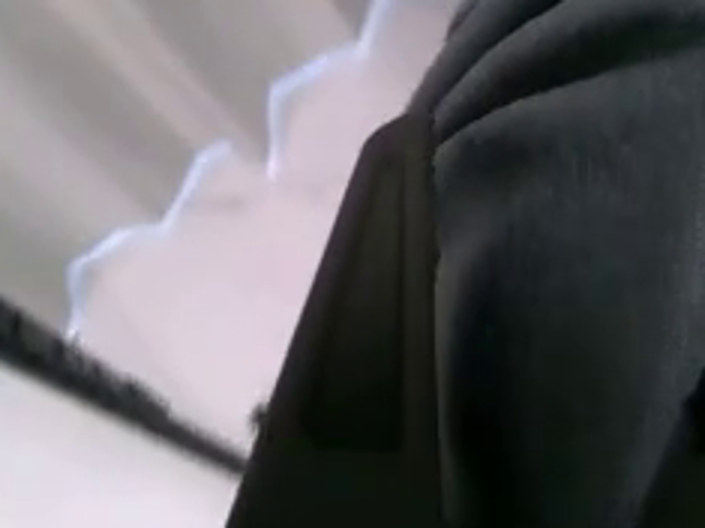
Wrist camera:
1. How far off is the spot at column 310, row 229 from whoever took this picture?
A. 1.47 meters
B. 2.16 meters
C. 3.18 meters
A
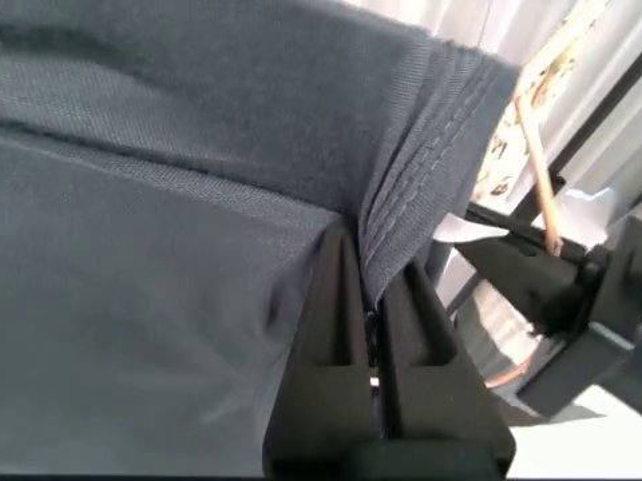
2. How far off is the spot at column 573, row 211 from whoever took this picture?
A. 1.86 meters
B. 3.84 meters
A
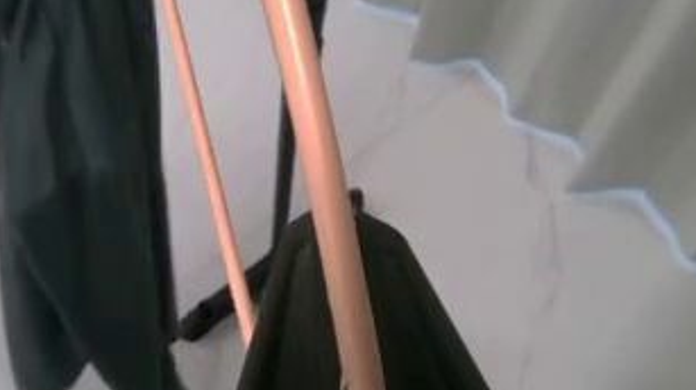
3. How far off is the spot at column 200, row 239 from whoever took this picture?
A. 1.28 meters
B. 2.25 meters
A
